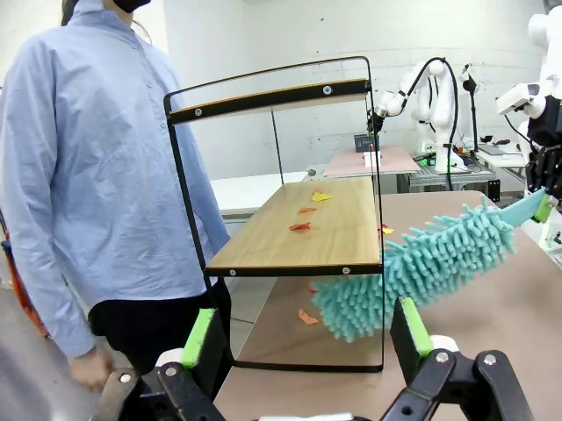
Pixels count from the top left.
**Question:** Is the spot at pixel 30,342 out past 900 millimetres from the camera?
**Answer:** Yes.

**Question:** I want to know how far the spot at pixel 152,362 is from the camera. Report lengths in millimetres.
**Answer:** 563 millimetres or so.

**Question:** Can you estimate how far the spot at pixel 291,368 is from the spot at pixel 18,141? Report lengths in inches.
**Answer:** approx 20.0 inches

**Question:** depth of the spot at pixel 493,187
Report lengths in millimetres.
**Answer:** Maybe 1743 millimetres.

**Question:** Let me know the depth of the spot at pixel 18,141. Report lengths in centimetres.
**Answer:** About 32.6 centimetres.

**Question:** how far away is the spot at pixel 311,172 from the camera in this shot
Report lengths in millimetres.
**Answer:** About 2611 millimetres from the camera.

